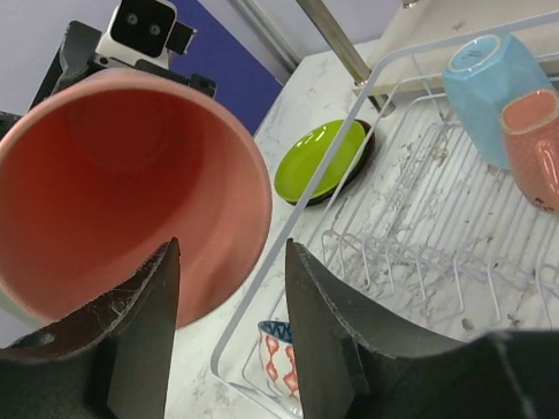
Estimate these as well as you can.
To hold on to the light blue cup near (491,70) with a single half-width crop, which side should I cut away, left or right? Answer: Left
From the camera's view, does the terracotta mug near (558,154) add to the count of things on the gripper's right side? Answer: Yes
